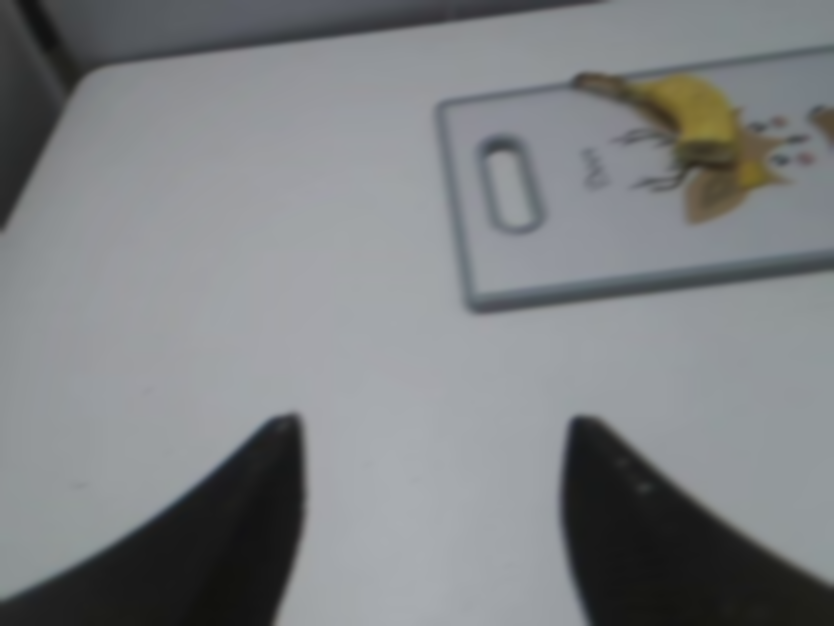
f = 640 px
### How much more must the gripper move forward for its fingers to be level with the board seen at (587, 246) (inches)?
12.4 inches

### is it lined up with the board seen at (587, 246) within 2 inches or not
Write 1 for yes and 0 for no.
0

